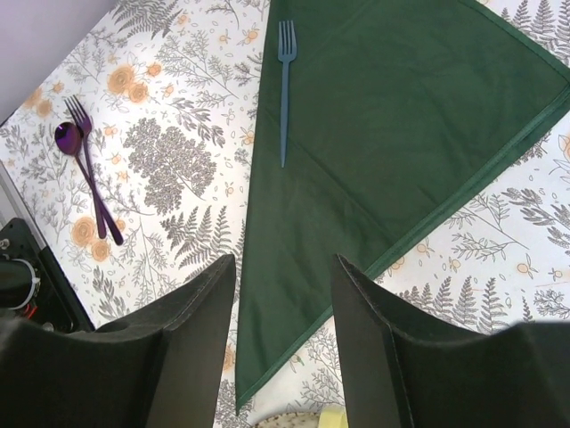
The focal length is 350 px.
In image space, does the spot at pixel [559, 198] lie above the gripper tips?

Yes

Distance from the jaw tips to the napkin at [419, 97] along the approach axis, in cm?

Approximately 25.5 cm

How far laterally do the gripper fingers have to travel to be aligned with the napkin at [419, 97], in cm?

Right by 14.2 cm

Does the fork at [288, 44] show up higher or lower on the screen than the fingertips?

Higher

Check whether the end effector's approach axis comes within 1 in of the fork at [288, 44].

No

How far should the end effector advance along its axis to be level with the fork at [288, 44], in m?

Approximately 0.354 m

